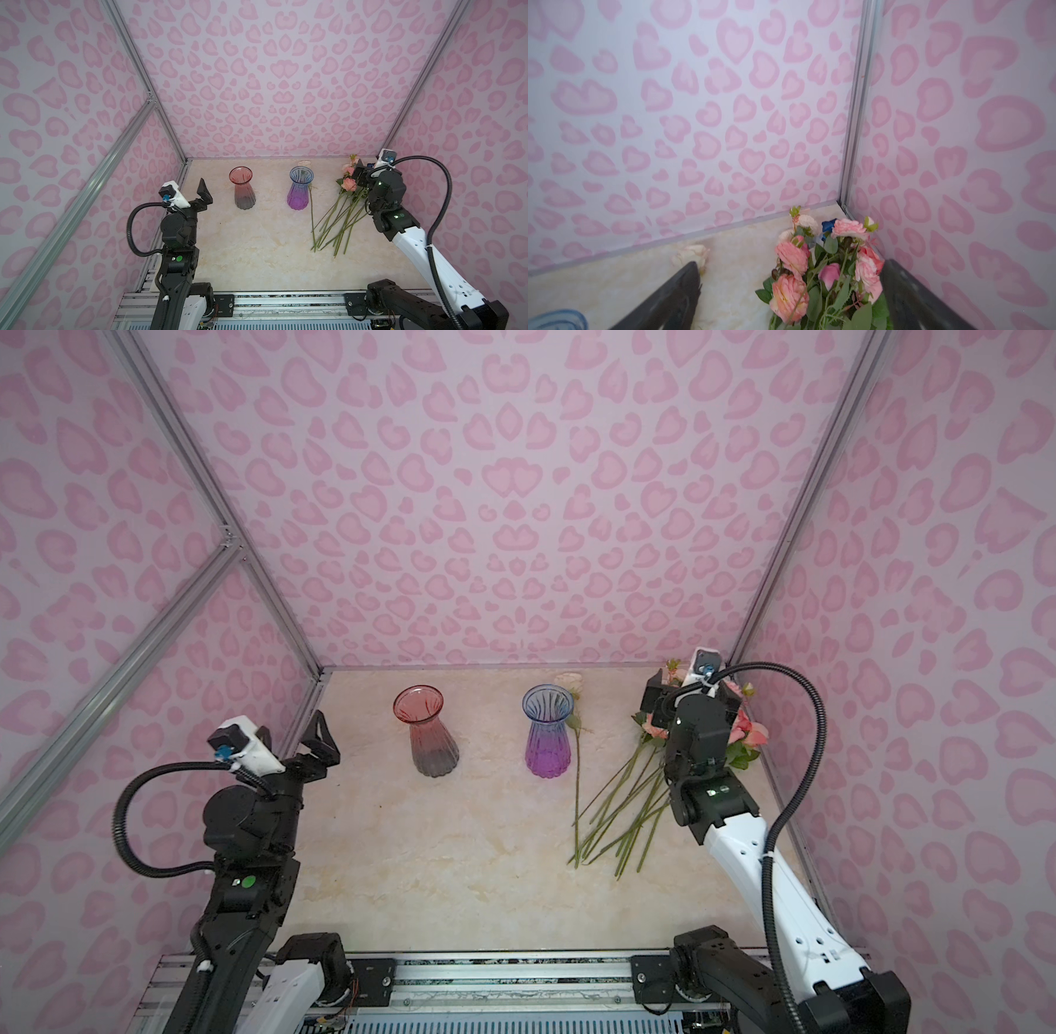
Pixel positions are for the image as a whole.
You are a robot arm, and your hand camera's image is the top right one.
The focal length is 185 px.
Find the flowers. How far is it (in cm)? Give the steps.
Pixel: (794, 257)
Edge pixels: (784, 266), (800, 249)
Span in the image = √((800 - 784)² + (266 - 249)²) = 23 px
True span ≈ 4.5 cm
Distance from the camera = focal length × true span / span in the image = 185 × 4.5 / 23 = 36.2 cm
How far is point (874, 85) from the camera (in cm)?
46.0
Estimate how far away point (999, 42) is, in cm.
24.2
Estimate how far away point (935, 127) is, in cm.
33.7
